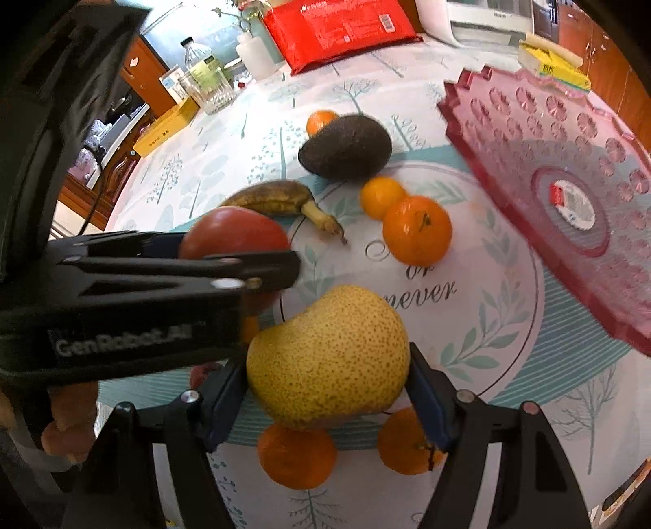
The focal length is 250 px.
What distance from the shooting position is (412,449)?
0.307 feet

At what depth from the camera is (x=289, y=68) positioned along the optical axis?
1.280ft

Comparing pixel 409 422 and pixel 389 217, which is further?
pixel 389 217

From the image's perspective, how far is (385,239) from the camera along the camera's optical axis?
14.8 cm

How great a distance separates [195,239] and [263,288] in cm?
4.9

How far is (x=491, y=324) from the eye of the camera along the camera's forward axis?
0.131 m

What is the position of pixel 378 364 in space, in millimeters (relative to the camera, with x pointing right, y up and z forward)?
(19, -31, 86)

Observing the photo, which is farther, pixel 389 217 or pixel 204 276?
pixel 389 217

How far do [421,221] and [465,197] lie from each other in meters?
0.075

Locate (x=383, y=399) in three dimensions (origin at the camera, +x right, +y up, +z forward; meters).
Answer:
(0.022, -0.047, 0.087)

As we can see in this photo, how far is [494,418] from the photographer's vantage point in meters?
0.062

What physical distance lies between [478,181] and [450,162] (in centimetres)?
11.1

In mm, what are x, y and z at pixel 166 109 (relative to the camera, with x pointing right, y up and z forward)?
(-485, 517, 502)

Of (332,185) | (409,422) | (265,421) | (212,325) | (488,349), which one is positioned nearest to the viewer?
(212,325)

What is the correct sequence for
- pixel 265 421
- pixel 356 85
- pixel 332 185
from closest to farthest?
pixel 265 421 → pixel 332 185 → pixel 356 85

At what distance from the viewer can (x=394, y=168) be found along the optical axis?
0.197m

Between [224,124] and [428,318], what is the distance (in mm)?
430

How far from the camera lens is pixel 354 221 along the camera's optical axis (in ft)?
0.615

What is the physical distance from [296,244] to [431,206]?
10.7 cm

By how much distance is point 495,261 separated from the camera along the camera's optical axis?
14.3 cm

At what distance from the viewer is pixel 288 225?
206 millimetres

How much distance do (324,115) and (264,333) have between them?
206 mm

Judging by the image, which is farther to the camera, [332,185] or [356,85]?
[356,85]
